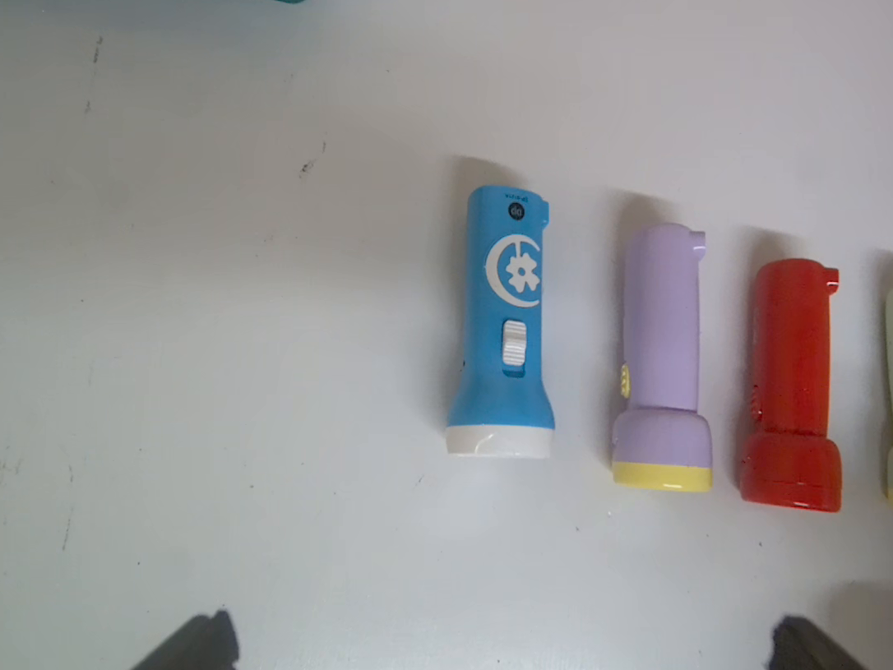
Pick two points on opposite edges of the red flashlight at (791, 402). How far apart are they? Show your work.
True span ≈ 11.9 cm
Edge pixels: (791, 259), (791, 506)
Apparent span = 506 - 259 = 247 px
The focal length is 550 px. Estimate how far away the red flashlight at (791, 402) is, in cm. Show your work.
Depth = focal length * true span / apparent span = 550 * 11.9 / 247 = 26.5 cm
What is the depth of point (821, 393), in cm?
28.0
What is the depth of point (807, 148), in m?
0.340
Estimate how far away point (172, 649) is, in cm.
8.2
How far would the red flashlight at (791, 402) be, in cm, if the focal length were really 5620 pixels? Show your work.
Depth = focal length * true span / apparent span = 5620 * 11.9 / 247 = 270.8 cm
